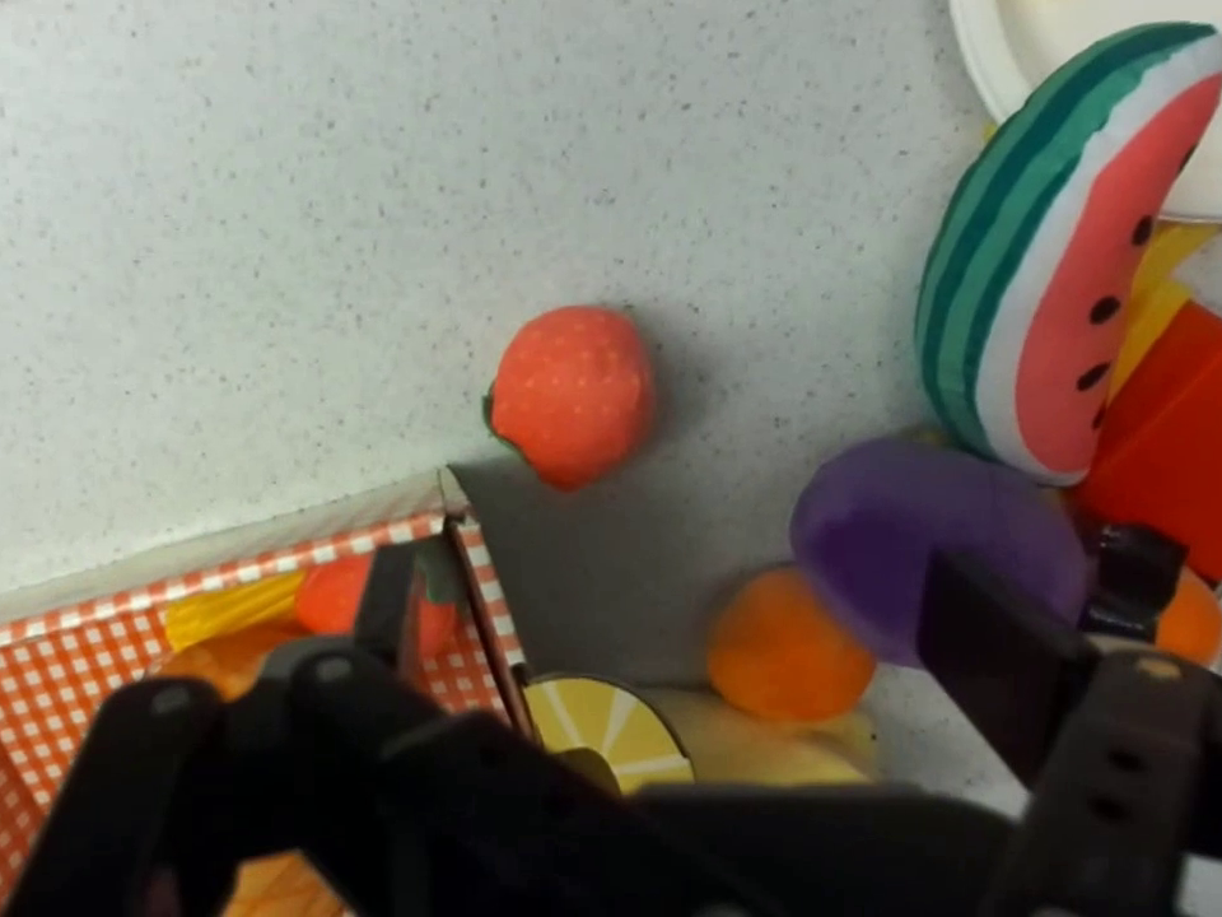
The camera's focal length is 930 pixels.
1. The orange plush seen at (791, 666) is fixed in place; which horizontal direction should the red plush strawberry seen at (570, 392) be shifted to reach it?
right
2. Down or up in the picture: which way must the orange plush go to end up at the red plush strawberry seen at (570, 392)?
up
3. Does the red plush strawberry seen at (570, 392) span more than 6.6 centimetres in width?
no
